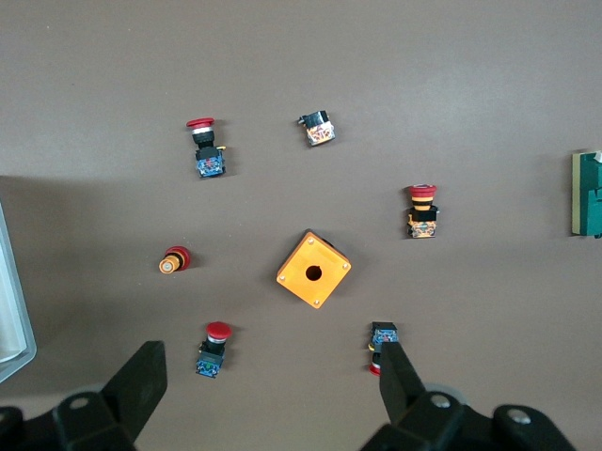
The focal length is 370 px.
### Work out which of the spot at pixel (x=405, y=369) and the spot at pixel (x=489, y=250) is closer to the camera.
spot at pixel (x=405, y=369)

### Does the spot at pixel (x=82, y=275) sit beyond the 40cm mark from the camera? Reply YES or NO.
YES

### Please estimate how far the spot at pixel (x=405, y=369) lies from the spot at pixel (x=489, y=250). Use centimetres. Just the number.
50

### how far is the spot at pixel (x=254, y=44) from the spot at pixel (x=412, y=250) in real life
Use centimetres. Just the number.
37

